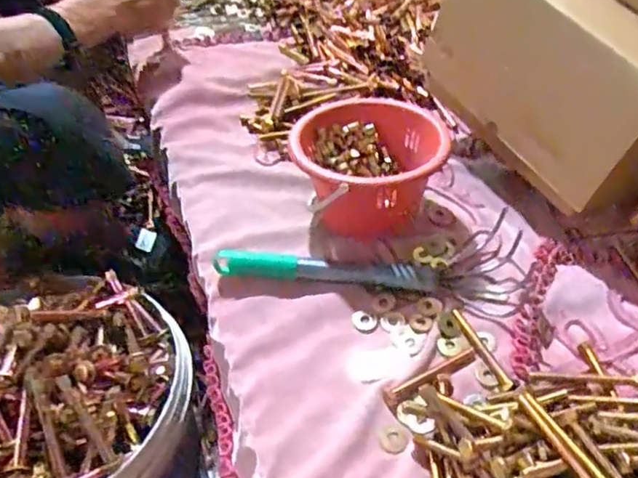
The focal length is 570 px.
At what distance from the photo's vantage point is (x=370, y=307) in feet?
2.006

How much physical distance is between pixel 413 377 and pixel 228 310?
0.205 metres

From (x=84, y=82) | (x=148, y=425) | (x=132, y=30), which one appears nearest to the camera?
(x=148, y=425)

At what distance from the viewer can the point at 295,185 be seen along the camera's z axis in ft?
2.419

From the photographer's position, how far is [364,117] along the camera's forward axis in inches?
27.18

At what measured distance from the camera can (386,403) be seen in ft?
1.736

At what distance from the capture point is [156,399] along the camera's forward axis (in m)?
0.658

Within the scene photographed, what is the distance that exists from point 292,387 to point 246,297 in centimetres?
12.4

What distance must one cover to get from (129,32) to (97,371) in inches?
23.33

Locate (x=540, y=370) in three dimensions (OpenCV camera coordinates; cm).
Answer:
(22.0, 13.0, 54.7)

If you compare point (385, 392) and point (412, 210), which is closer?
point (385, 392)

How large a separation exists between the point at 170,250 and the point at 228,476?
551 mm

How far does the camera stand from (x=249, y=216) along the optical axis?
0.681 m

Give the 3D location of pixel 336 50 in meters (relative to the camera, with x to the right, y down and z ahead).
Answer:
(0.031, -0.302, 0.908)

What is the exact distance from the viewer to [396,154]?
709 mm

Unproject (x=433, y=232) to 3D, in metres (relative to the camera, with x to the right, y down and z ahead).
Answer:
(0.139, -0.008, 0.673)

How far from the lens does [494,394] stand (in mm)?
531

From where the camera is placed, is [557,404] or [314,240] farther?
[314,240]

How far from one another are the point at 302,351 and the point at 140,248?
56.2 cm

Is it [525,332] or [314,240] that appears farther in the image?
[314,240]

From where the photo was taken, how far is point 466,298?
2.044 feet

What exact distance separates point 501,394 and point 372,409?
0.397ft

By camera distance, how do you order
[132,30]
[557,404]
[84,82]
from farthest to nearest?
[132,30]
[84,82]
[557,404]
